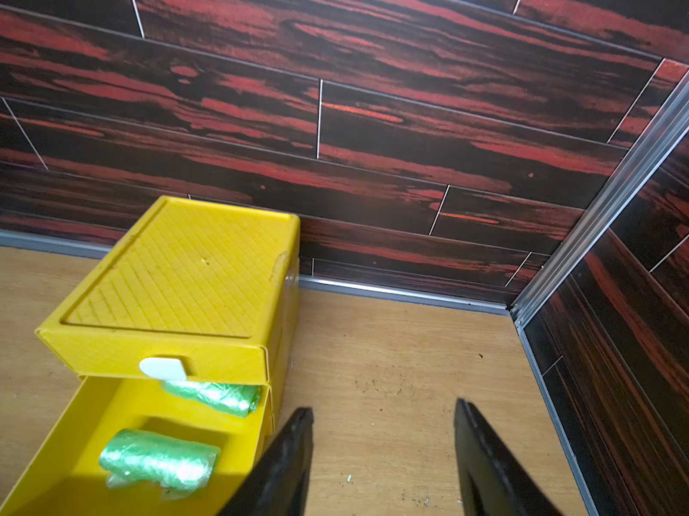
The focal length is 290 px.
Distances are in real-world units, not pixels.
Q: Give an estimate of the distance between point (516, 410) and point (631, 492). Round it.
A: Around 17 cm.
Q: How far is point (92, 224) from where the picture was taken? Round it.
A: Around 64 cm.
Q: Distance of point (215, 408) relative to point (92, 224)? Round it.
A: Around 50 cm.
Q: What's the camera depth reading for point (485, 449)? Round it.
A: Around 7 cm.
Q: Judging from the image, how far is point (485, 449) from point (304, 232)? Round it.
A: Around 54 cm.
